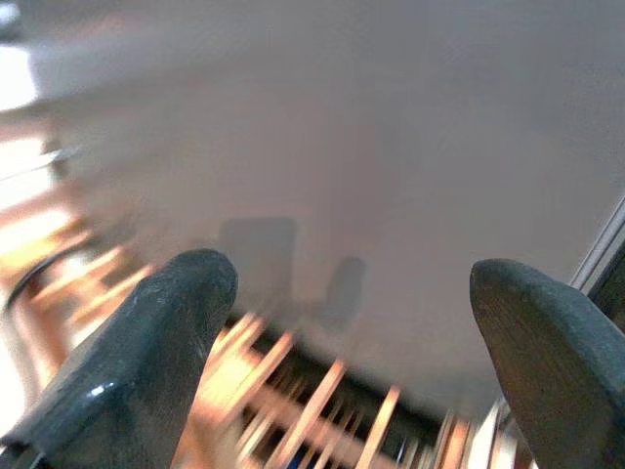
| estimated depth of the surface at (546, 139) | 0.148 metres |
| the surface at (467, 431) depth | 0.247 metres |
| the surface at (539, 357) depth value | 0.073 metres |
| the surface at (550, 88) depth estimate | 0.139 metres |
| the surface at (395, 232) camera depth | 0.202 metres |
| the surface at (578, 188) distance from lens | 0.151 metres |
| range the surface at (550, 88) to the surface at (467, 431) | 0.205 metres |
